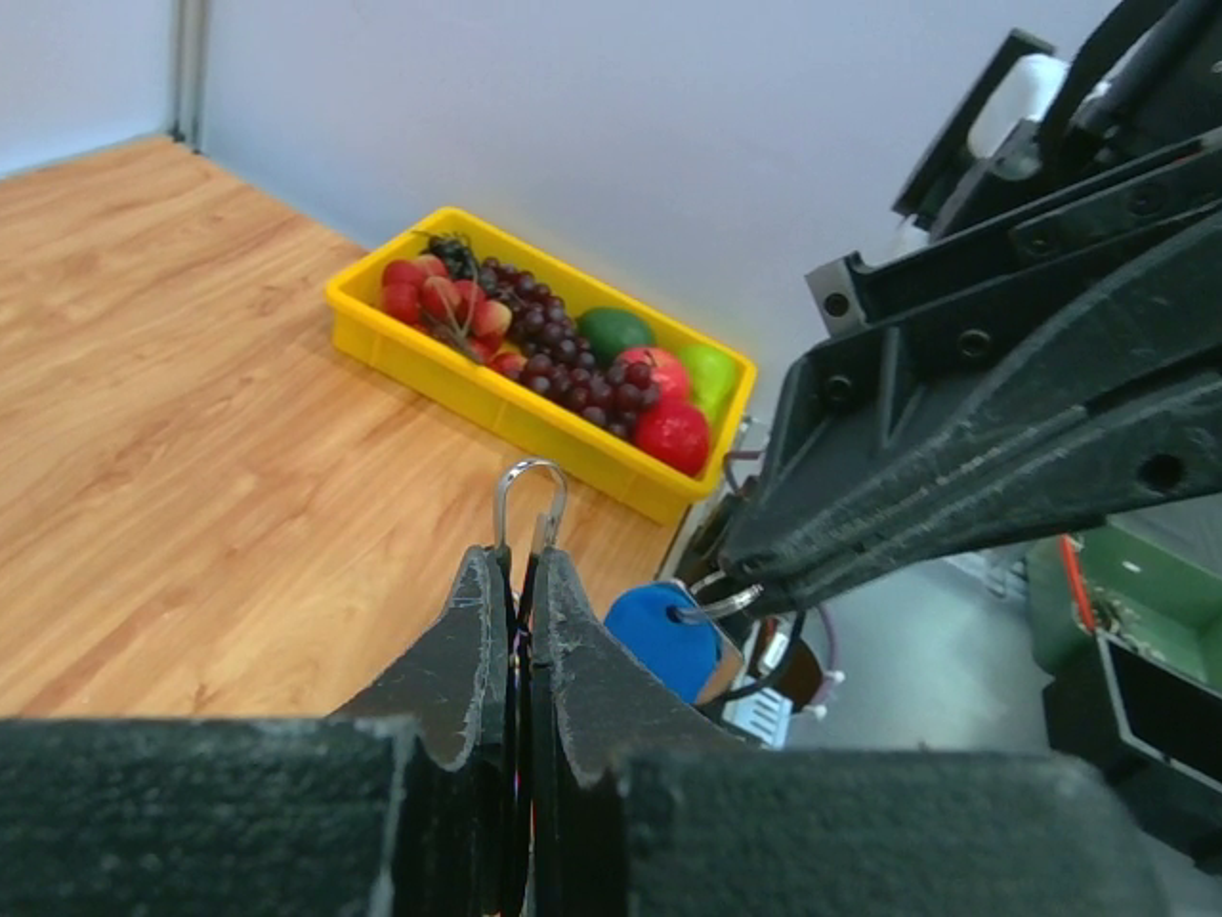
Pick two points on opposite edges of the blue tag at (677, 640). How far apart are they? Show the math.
True span ≈ 2.1 cm
Edge pixels: (629, 592), (711, 674)
Apparent span = sqrt((711 - 629)^2 + (674 - 592)^2) = 116 px
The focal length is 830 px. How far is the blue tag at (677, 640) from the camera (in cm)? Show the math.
Distance from the camera = focal length * true span / apparent span = 830 * 2.1 / 116 = 15.0 cm
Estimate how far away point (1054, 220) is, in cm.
16.8
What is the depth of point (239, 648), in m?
0.506
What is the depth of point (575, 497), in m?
0.706
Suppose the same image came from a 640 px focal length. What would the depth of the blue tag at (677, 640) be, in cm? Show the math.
Distance from the camera = focal length * true span / apparent span = 640 * 2.1 / 116 = 11.6 cm
